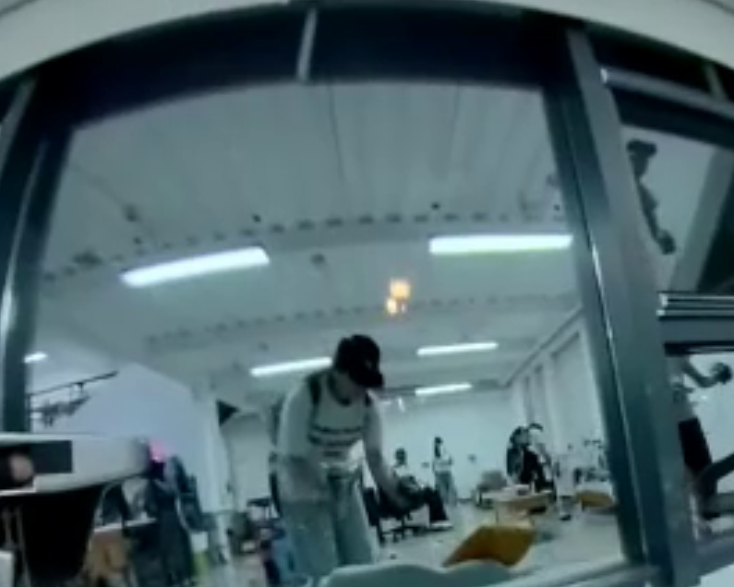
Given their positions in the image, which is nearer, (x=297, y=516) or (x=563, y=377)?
(x=297, y=516)

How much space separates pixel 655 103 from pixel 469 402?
481.8 cm

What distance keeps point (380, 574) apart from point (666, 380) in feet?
3.56

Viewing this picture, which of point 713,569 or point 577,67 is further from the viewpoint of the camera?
point 577,67

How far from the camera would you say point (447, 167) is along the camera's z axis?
332.9 cm

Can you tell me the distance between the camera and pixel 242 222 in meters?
3.87

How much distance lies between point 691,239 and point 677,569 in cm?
96.9

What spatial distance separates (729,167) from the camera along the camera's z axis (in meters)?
1.16

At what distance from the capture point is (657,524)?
68.6 cm

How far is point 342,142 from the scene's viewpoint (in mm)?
3090

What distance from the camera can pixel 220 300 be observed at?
516.8cm

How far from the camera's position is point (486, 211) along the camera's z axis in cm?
385.9

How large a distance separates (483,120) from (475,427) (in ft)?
12.85

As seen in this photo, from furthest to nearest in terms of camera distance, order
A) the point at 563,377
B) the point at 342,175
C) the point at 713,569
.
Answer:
1. the point at 563,377
2. the point at 342,175
3. the point at 713,569

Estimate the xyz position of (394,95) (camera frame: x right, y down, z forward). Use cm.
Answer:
(10.6, -121.2, 270.7)

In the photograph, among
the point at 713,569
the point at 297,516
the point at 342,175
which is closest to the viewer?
the point at 713,569

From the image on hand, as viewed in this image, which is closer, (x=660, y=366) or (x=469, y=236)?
(x=660, y=366)

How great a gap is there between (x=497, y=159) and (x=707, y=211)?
225.0 centimetres

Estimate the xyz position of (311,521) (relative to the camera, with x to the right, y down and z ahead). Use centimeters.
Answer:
(-31.6, 100.0, 181.4)

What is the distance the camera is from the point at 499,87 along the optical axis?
5.140 ft

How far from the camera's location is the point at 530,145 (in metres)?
3.04

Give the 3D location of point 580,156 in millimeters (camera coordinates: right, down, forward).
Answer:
(575, -436, 1154)

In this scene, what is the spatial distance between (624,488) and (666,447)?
0.21 m
